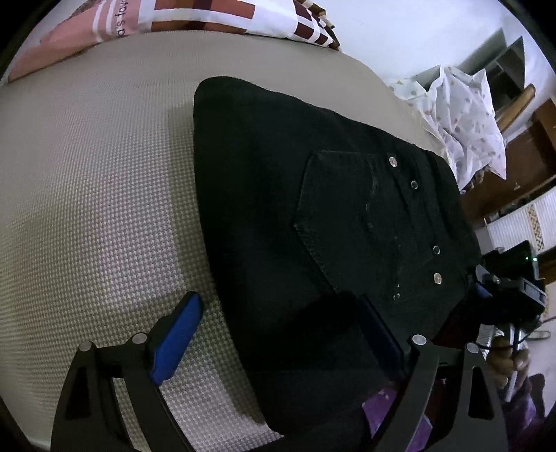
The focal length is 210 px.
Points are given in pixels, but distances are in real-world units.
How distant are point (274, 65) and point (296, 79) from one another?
1.64 inches

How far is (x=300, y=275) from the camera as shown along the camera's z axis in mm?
117

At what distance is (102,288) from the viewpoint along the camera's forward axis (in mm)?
94

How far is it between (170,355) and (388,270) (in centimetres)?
14.9

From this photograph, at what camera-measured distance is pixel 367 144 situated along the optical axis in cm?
16.7

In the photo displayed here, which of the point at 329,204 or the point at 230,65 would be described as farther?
the point at 230,65

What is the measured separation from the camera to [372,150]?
168mm

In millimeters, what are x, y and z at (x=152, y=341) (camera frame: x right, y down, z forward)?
(-50, 42, 67)

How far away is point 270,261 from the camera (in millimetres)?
114

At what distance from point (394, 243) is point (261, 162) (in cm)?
11.6

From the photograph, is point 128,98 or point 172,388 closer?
point 172,388

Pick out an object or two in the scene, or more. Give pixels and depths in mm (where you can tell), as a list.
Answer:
- black pants [312, 215]: 129 mm
- back pocket [354, 215]: 143 mm
- beige textured bed cover [97, 195]: 107 mm
- checked pillow [215, 17]

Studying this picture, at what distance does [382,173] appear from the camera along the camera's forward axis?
0.17m

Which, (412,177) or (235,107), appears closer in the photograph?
(235,107)

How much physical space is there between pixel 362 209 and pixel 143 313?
161mm

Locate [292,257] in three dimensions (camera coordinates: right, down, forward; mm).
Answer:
(7, 12, 119)

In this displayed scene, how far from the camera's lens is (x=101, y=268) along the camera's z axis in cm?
9.7

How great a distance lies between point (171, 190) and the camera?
0.433 feet
